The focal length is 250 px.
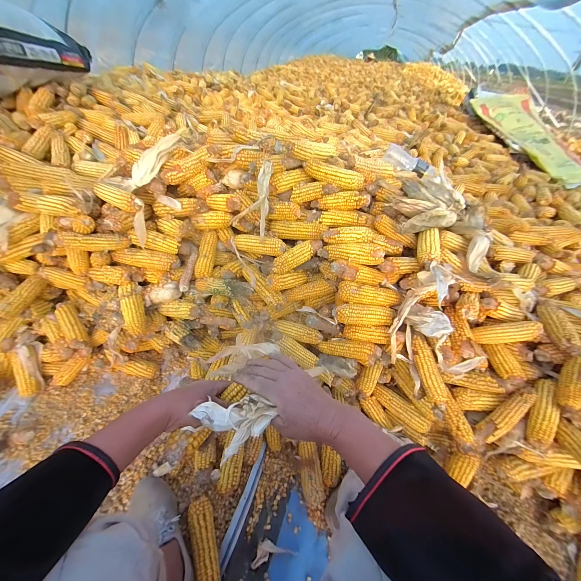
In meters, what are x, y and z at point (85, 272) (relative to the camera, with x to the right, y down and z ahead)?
(-0.597, -0.052, 0.736)

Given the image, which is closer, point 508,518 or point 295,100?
point 508,518

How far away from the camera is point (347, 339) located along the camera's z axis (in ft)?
2.32

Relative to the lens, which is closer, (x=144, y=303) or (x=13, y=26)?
(x=144, y=303)

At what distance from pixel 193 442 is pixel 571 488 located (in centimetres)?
94.9

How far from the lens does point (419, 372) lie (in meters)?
0.66

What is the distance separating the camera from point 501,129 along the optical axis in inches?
79.34

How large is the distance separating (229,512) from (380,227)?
846 mm

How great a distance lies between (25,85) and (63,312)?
900 millimetres

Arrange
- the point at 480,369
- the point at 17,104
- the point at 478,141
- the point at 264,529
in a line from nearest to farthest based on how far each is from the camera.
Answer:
the point at 264,529
the point at 480,369
the point at 17,104
the point at 478,141

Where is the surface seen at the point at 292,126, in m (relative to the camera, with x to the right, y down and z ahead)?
(0.012, -0.812, 1.247)

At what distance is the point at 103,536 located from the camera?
0.27m

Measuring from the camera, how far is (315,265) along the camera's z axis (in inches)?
29.98

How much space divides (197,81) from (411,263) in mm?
2329

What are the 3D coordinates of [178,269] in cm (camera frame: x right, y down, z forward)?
(-34.2, -6.3, 77.2)

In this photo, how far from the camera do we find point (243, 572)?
1.821 ft

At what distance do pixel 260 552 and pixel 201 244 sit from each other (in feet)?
2.57

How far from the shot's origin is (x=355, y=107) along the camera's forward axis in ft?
5.67

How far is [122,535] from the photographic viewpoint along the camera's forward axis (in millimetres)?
293

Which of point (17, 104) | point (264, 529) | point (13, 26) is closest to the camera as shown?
point (264, 529)

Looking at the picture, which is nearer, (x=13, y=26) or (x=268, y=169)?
(x=268, y=169)

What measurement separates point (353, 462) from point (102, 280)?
30.74 inches

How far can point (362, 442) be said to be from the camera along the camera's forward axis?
0.29 metres
